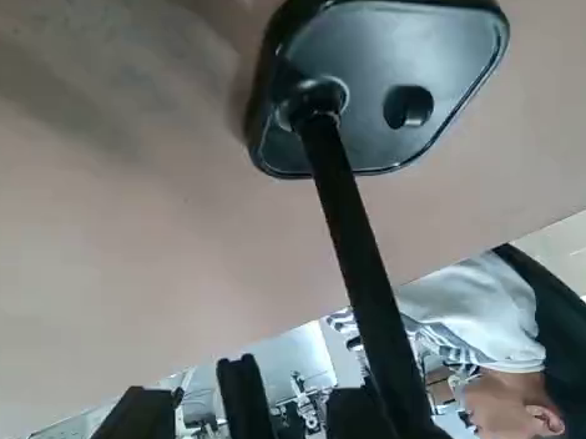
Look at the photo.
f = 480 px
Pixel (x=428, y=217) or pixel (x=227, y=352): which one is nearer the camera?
pixel (x=428, y=217)
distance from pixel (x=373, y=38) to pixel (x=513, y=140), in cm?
about 20.0cm
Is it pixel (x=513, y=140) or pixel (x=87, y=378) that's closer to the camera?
pixel (x=513, y=140)
